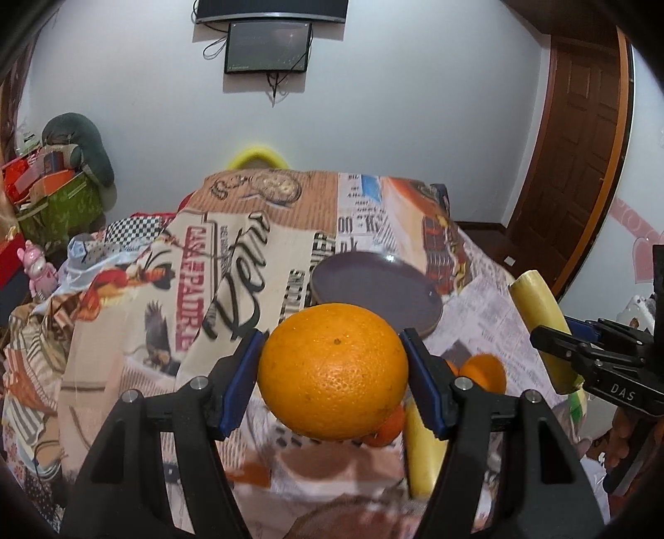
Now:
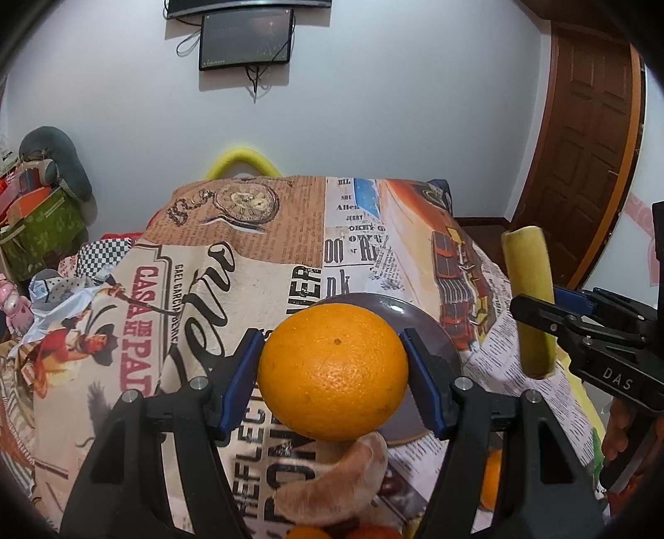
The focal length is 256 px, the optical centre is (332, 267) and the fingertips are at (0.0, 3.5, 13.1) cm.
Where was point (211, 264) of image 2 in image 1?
[252, 225]
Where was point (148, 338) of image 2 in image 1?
[201, 273]
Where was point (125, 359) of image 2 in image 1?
[182, 286]
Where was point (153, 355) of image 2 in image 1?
[206, 284]
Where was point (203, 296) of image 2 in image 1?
[248, 245]
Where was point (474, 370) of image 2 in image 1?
[452, 308]
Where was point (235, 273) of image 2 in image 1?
[270, 233]
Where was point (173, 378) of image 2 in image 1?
[227, 295]
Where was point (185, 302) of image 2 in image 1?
[235, 247]
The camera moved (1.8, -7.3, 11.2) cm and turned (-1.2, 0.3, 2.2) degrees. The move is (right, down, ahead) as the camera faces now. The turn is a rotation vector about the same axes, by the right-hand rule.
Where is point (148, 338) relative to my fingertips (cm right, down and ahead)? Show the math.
Match in image 1: (201, 273)
Lens distortion: too large to triangulate
Estimated depth ~ 23.1 cm
Right of the camera ~ -21.4 cm
Down from the camera ~ 8.3 cm
Offset = (right, down, depth) - fingertips = (-21.4, 8.3, 23.1) - (0.0, 3.5, 13.1) = (-21.4, 4.8, 10.0) cm
Between the fingers? no
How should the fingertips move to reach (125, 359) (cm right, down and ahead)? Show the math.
Match in image 1: (182, 286)
Lens distortion: too large to triangulate
Estimated depth ~ 19.7 cm
Right of the camera ~ -22.7 cm
Down from the camera ~ 10.1 cm
Offset = (right, down, depth) - fingertips = (-22.7, 10.1, 19.7) - (0.0, 3.5, 13.1) = (-22.7, 6.6, 6.6) cm
Between the fingers? no
